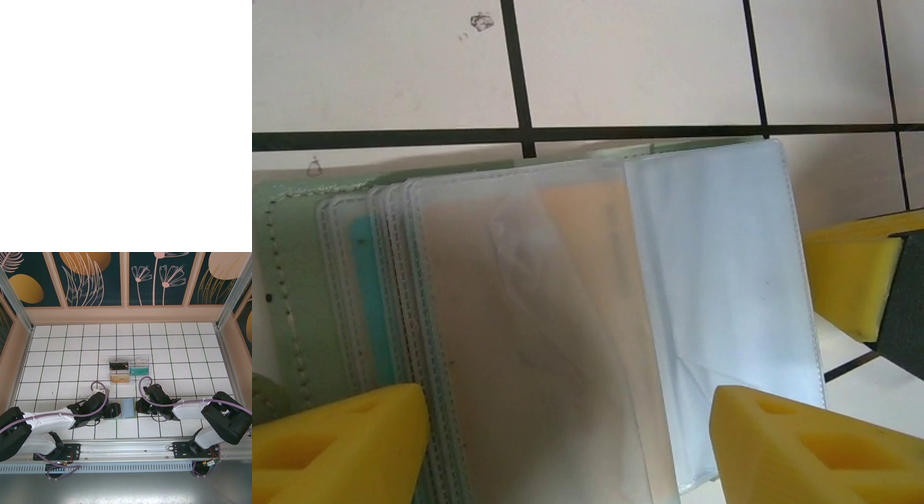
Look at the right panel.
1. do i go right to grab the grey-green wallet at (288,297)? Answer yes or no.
no
